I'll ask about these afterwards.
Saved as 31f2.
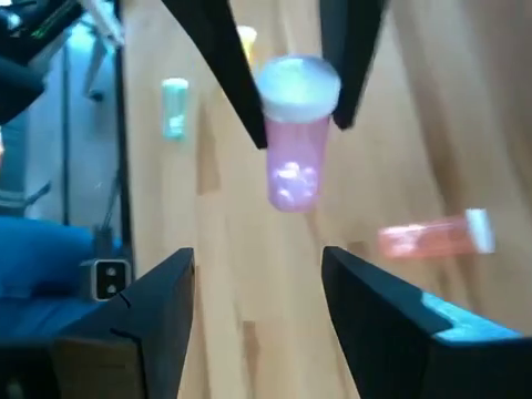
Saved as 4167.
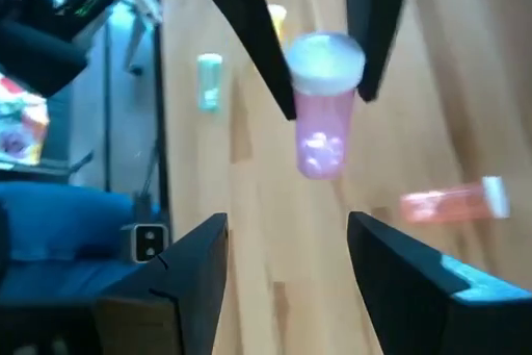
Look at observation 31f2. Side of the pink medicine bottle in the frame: right.
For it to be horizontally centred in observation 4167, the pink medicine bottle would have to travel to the left.
